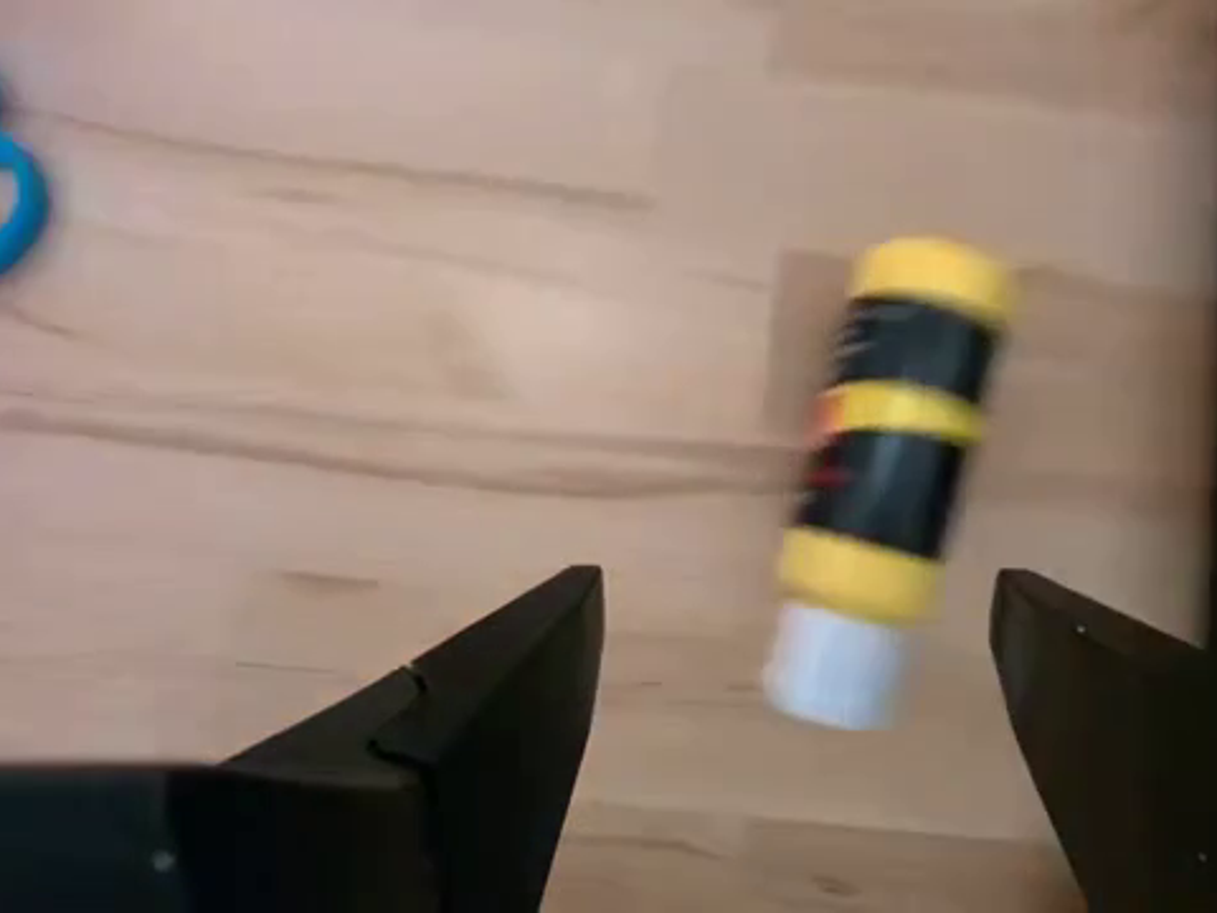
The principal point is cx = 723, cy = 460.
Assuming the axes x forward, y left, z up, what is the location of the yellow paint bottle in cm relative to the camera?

[16.2, -3.2, -0.2]

